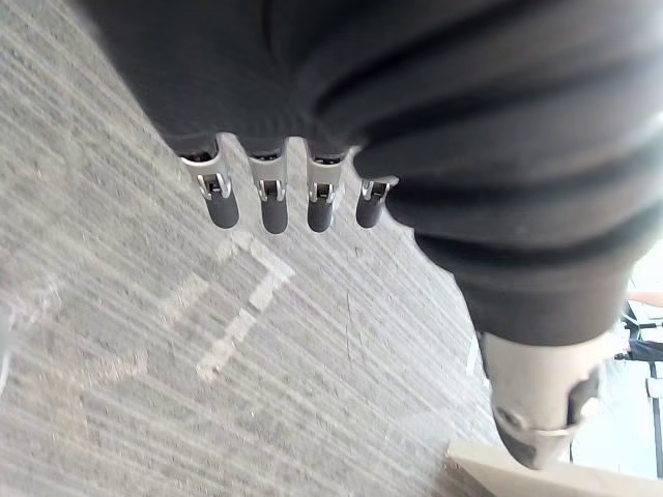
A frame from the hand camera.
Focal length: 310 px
greater camera distance (the spot at pixel (477, 229), the spot at pixel (317, 192))	the spot at pixel (317, 192)
viewer distance to the spot at pixel (589, 343)	6.6 cm
the spot at pixel (239, 91) camera range	6.7 cm
the spot at pixel (386, 171) distance from viewpoint	6.0 cm
lens-to-spot at pixel (300, 121) distance	6.5 cm
the spot at pixel (317, 192)–the spot at pixel (477, 229) distance	14.3 cm
measured depth of the spot at pixel (243, 49)	5.6 cm
